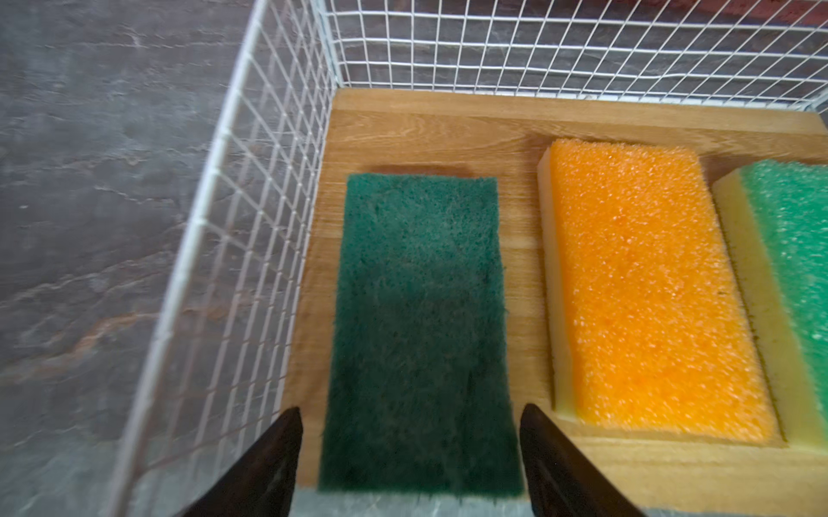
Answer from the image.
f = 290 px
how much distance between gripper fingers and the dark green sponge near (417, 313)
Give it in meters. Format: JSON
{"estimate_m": 0.038}
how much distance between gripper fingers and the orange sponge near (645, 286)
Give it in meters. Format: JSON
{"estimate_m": 0.107}
